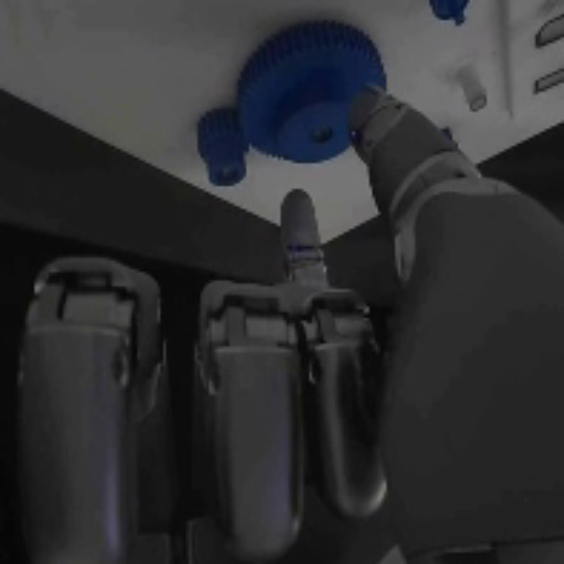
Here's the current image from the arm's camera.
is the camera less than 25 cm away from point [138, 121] yep
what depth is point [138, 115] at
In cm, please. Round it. 15 cm
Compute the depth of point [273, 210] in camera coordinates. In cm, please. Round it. 25 cm
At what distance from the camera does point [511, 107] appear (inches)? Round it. 7 in
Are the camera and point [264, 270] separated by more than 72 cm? nope
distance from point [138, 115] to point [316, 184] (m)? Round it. 0.12 m
